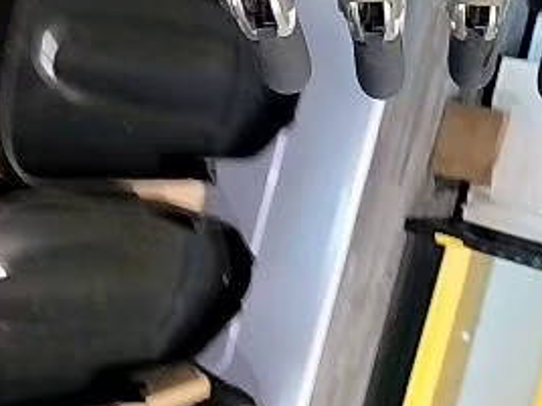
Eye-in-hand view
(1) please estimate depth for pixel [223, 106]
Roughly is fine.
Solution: Close to 0.48 meters.
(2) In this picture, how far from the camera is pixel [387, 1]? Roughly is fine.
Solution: Its depth is about 0.15 meters.
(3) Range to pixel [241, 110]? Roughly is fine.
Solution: The depth is 0.50 meters.
